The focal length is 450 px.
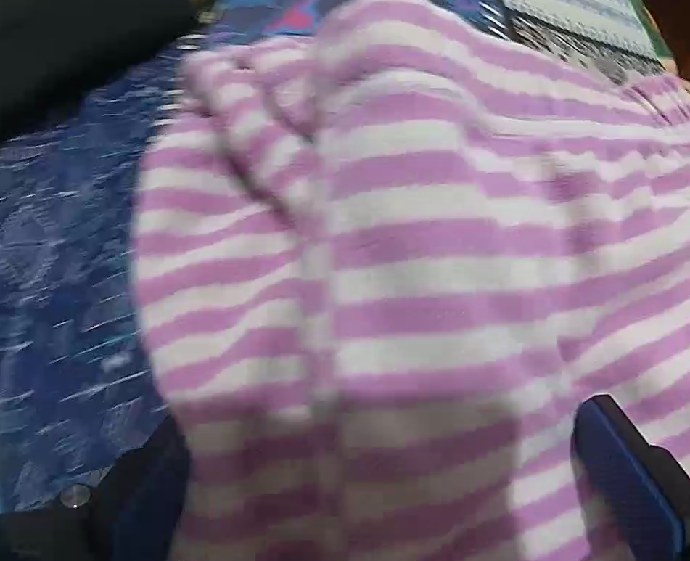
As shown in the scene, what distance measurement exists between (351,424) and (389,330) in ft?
0.07

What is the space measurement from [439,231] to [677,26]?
2.31 metres

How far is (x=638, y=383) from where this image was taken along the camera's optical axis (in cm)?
10.4

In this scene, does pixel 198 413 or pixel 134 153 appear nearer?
pixel 198 413

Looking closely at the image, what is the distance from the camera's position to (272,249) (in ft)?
0.40

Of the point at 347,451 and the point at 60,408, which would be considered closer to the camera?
the point at 347,451

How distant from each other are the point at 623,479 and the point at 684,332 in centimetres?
6.3

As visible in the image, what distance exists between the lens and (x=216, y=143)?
5.13 inches

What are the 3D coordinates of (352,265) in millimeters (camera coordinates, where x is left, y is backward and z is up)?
(-2, -100, 3)

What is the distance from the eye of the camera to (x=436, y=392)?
8.8 centimetres

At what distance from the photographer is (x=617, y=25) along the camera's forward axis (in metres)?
0.30

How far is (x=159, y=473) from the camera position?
0.270 feet

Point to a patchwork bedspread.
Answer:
(10,273)

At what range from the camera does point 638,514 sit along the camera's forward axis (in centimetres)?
6.7

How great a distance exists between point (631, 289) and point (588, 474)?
5.9 centimetres

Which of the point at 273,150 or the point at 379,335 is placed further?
the point at 273,150

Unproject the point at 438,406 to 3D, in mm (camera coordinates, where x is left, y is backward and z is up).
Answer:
(-19, -88, -26)

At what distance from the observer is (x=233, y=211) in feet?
0.42

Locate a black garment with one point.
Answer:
(25, 48)
